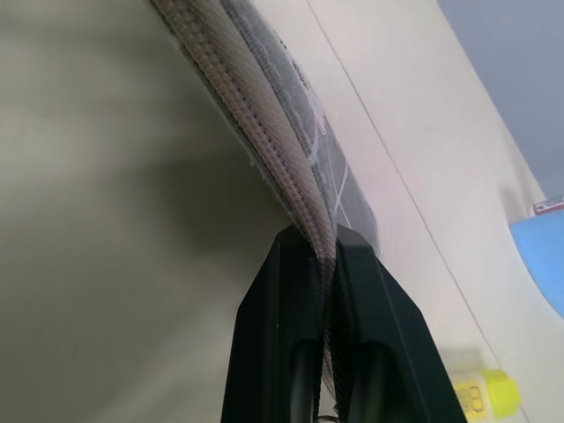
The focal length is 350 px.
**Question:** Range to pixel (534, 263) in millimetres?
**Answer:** Approx. 396 millimeters.

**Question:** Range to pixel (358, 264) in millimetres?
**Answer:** Approx. 68 millimeters.

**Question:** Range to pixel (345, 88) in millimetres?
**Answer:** Approx. 280 millimeters.

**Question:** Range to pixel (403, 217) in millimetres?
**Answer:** Approx. 262 millimeters.

